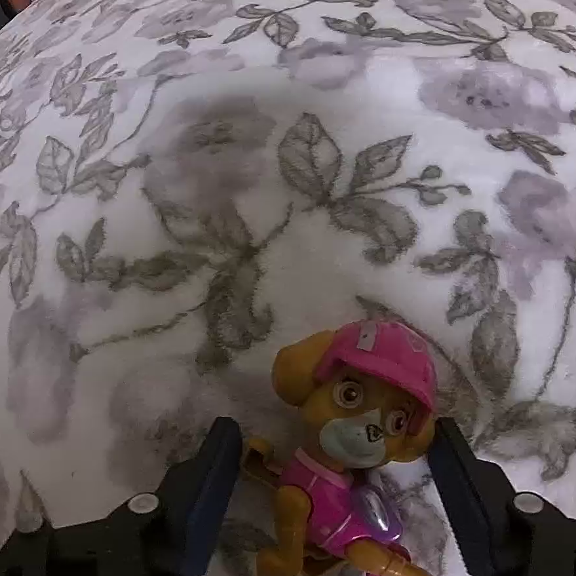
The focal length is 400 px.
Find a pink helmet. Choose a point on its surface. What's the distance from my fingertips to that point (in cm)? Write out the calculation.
Where the fingertips would meet: at (330, 427), depth ≈ 13.1 cm
Pink helmet: at (385, 350), depth ≈ 9.6 cm
Forward = object depth - fingertip depth = 9.6 - 13.1 = -3.5 cm
Right of the fingertips ≈ 1.3 cm
Down from the fingertips ≈ -2.8 cm
Distance = √(forward² + right² + down²) = √((-3.5)² + 1.3² + (-2.8)²) = 4.7 cm
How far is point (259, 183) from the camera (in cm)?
15.2
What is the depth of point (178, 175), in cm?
15.7
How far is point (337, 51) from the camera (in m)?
0.177
